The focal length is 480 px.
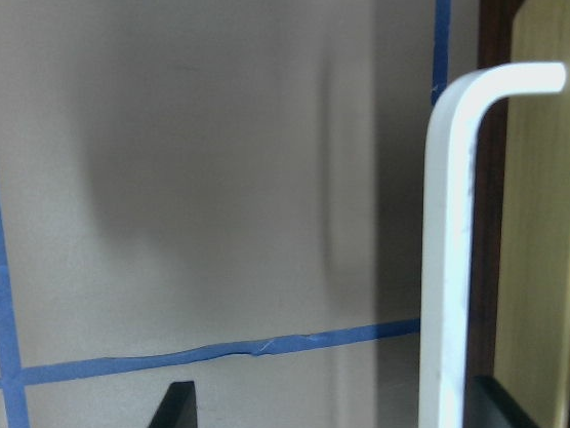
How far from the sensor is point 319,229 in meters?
0.277

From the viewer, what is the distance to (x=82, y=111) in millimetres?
234

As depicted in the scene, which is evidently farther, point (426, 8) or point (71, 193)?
point (426, 8)

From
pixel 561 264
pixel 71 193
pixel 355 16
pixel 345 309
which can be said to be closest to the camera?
pixel 561 264

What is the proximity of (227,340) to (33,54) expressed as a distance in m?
0.176

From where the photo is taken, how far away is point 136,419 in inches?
10.53

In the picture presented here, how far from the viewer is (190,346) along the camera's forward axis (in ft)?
0.880

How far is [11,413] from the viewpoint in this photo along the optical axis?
249mm

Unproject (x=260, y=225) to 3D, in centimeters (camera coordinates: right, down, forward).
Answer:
(-1.4, 0.6, 26.7)

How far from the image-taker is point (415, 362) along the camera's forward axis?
0.310 metres

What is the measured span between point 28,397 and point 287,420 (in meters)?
0.146

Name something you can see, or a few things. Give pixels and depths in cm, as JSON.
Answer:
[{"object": "smooth white bar", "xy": [448, 260], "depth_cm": 11.9}]

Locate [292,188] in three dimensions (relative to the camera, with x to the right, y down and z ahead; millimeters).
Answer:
(4, -14, 268)

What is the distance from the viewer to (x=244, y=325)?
27.5cm

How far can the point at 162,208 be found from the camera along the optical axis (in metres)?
0.252

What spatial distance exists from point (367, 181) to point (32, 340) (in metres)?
0.201

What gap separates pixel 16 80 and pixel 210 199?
4.19 inches

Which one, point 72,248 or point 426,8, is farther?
point 426,8
